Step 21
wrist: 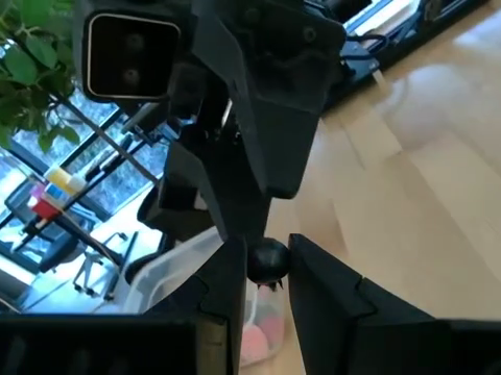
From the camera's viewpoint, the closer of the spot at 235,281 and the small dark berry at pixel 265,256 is the spot at 235,281.
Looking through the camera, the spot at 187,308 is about 61 millimetres away.
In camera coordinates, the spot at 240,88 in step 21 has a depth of 132 millimetres.
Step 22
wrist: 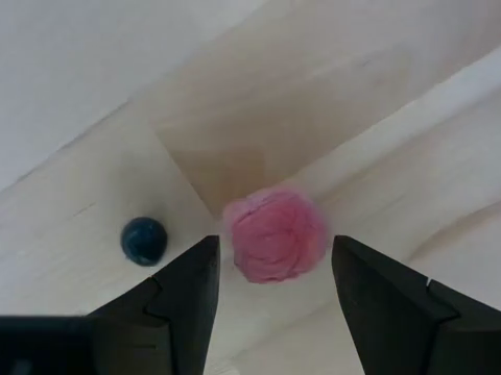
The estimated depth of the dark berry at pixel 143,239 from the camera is 112 millimetres.
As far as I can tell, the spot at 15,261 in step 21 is 3751 millimetres from the camera.
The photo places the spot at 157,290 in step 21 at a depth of 401 millimetres.
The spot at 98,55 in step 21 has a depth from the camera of 162 millimetres.
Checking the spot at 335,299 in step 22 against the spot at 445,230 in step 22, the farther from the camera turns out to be the spot at 445,230 in step 22.
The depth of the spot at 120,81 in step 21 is 175 millimetres.
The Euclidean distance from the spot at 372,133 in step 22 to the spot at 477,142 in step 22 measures 35 millimetres.
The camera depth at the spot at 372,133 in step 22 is 111 millimetres.
